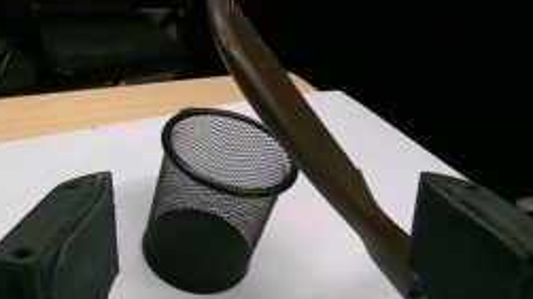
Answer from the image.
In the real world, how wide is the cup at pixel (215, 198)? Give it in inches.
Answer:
3 inches
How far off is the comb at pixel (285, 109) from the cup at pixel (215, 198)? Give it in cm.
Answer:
13 centimetres
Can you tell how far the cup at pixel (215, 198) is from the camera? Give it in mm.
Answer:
270 millimetres
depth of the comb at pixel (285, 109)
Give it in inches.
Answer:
6 inches
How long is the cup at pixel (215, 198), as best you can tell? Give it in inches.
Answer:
5 inches
